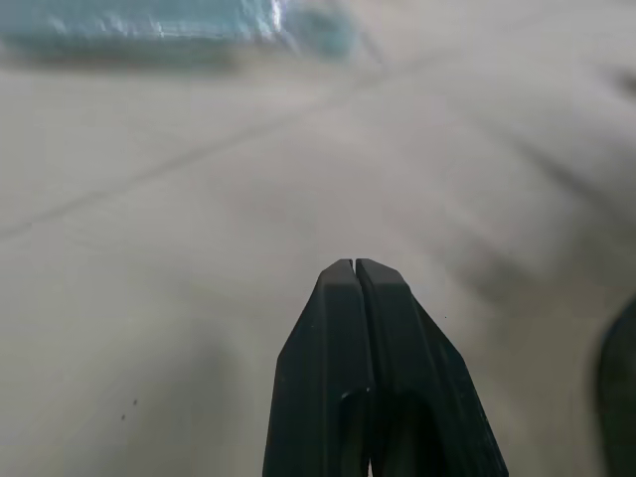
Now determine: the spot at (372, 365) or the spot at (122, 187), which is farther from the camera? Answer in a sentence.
Depth comparison of the spot at (372, 365) and the spot at (122, 187): the farther is the spot at (122, 187).

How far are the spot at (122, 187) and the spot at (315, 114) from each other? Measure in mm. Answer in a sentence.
The vector from the spot at (122, 187) to the spot at (315, 114) has a length of 125 mm.

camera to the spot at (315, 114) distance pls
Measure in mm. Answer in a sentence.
The range from the camera to the spot at (315, 114) is 251 mm.

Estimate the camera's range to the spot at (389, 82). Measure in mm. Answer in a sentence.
The spot at (389, 82) lies at roughly 285 mm from the camera.

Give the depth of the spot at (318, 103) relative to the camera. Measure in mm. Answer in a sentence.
The z-distance from the camera to the spot at (318, 103) is 256 mm.

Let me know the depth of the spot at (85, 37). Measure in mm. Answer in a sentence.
The picture puts the spot at (85, 37) at a depth of 216 mm.

